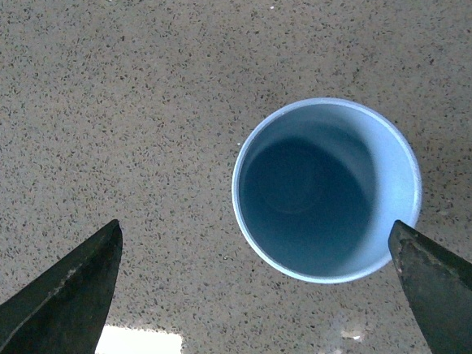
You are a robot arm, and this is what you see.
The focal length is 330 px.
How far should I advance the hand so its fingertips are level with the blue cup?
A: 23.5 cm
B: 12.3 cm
B
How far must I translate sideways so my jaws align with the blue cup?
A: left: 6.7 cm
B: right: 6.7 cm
B
